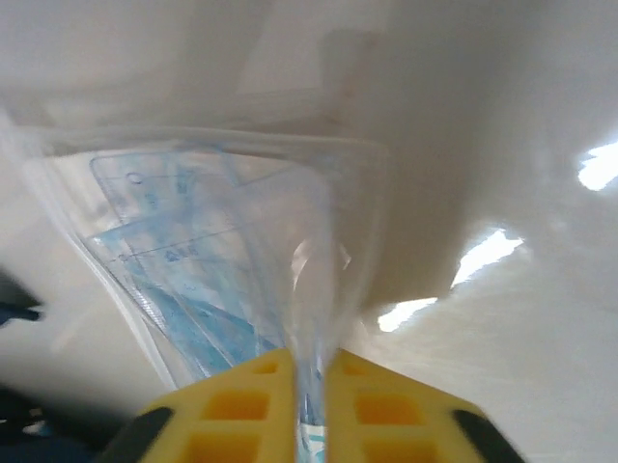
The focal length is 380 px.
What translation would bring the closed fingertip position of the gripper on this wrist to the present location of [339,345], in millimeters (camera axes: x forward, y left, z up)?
(10, -8, 2)

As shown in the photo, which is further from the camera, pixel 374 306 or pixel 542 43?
pixel 374 306

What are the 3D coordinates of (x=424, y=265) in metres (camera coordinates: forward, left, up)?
(0.080, -0.025, -0.008)

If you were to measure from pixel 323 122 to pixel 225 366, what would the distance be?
0.307 feet

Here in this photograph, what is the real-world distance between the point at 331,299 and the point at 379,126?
4.5 cm

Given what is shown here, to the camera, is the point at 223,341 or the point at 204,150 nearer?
the point at 204,150

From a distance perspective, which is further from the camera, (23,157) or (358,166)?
(23,157)

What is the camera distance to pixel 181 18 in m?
0.062

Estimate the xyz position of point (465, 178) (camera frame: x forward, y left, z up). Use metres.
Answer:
(0.066, -0.028, 0.009)

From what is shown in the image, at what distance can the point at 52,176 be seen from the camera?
95 mm

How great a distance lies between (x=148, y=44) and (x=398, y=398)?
7.9cm

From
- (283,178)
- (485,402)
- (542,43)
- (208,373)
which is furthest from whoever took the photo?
(208,373)

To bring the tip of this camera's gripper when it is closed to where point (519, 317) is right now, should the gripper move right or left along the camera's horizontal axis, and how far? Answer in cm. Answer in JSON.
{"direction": "right", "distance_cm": 4.5}

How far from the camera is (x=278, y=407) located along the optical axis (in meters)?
0.065

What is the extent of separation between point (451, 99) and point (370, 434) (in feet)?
0.175

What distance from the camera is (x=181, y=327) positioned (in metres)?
0.121

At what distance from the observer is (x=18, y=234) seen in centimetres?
11.5

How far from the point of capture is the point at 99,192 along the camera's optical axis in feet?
0.307

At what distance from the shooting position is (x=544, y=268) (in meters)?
0.072

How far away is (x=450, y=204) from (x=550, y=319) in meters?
0.036

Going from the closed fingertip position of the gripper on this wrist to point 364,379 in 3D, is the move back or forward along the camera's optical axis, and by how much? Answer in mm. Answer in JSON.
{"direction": "back", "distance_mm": 20}

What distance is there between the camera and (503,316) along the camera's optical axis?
0.271 ft

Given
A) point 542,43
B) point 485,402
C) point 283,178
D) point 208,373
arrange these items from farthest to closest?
point 208,373 → point 485,402 → point 283,178 → point 542,43

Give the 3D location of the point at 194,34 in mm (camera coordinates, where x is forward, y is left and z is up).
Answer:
(63, 19, 33)

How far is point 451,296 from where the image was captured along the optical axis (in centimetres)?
8.3

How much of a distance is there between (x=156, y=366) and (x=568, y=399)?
0.132 meters

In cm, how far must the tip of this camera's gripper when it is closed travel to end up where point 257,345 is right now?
2.7
